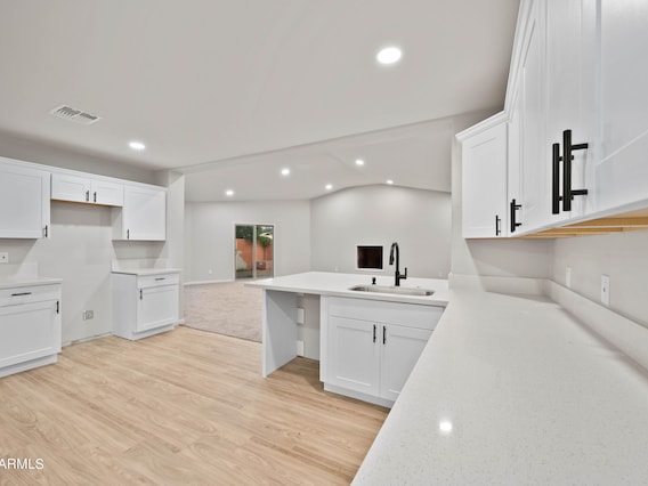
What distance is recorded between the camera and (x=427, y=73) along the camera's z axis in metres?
2.13

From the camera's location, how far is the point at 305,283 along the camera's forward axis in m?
2.83

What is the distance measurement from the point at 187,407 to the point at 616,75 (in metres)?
2.90

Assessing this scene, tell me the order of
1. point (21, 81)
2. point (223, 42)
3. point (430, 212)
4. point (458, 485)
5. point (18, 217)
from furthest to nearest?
point (430, 212), point (18, 217), point (21, 81), point (223, 42), point (458, 485)

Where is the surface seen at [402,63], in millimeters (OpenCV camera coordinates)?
(512, -1178, 2024)

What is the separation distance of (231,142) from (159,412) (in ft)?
9.12

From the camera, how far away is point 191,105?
2.65m

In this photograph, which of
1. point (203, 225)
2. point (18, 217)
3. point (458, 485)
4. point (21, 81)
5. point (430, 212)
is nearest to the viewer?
point (458, 485)

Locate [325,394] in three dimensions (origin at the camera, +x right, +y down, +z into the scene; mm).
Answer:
(14, 1277, 2613)

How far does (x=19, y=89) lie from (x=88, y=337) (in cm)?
305

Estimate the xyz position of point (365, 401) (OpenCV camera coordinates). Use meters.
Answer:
(0.33, 1.27, 2.48)

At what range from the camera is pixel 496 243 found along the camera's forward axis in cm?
248

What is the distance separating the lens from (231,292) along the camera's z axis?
7830 mm

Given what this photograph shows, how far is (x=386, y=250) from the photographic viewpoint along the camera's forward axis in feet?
28.7

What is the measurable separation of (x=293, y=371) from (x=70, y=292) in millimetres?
3099

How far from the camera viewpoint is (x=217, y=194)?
9089 mm

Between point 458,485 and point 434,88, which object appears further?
point 434,88

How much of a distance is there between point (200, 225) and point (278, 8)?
29.3 feet

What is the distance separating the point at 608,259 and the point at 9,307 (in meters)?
4.53

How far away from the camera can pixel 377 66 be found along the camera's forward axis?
2.06m

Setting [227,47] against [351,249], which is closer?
[227,47]

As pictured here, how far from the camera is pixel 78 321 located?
4.00 m

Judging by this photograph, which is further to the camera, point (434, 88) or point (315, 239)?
point (315, 239)
